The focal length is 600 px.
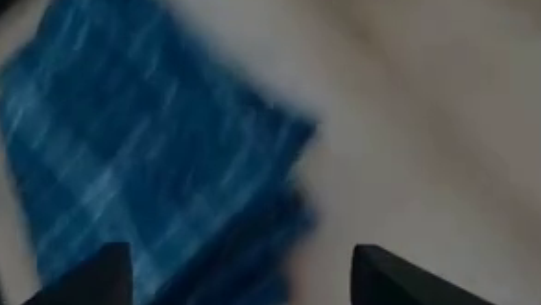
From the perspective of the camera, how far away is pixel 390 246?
13.77 inches

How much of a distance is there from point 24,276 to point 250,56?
0.238 m

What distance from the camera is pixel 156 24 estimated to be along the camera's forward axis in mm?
420

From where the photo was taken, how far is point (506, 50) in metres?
0.360

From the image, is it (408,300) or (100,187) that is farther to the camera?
(100,187)

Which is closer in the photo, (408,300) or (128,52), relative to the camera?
(408,300)

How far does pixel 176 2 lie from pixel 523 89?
25.5cm

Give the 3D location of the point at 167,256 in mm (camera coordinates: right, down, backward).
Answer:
(-63, 62, -354)

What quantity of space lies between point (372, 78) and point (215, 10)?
0.447ft

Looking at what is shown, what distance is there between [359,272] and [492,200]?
0.254m

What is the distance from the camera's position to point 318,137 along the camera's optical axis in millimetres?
387

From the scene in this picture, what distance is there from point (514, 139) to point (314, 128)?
4.42 inches

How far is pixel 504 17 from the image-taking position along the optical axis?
36.6cm

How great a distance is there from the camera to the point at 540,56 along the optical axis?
352 mm

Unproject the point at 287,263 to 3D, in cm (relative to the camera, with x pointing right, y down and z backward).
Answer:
(0.9, 6.8, -36.8)

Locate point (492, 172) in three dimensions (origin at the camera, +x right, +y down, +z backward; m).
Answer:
(0.117, 0.011, -0.342)

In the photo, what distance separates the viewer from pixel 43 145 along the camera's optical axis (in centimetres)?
41.7

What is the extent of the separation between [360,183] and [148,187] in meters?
0.131

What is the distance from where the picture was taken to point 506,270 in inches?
12.75

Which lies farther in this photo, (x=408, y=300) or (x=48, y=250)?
(x=48, y=250)

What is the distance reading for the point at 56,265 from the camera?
0.386m
